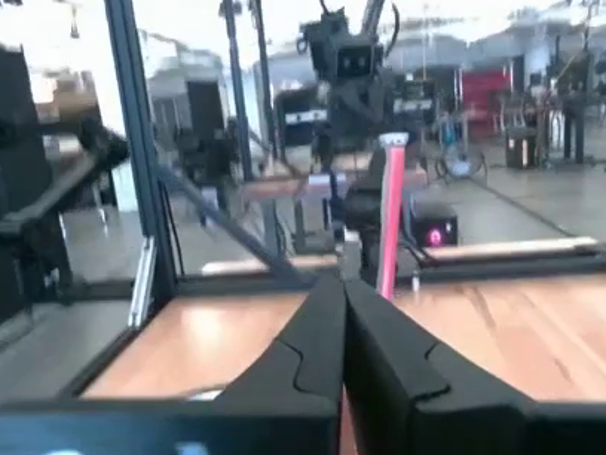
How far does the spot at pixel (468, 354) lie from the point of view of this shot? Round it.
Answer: 57 centimeters
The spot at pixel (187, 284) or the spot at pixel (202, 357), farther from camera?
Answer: The spot at pixel (187, 284)
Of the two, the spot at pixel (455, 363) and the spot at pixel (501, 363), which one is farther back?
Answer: The spot at pixel (501, 363)
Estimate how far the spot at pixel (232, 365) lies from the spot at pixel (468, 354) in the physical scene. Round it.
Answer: 29 centimeters
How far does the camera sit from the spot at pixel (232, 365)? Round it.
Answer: 61 centimeters
